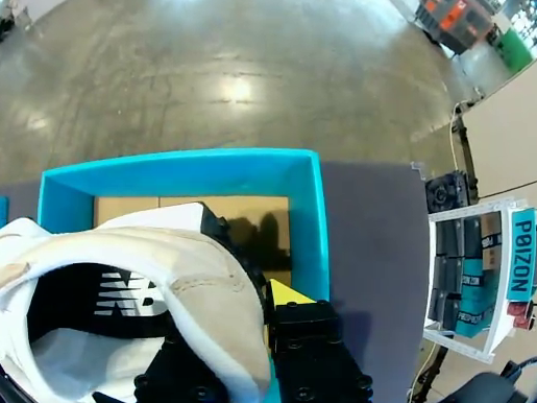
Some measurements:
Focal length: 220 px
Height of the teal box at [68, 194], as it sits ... 138 mm
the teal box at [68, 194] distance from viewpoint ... 257 mm
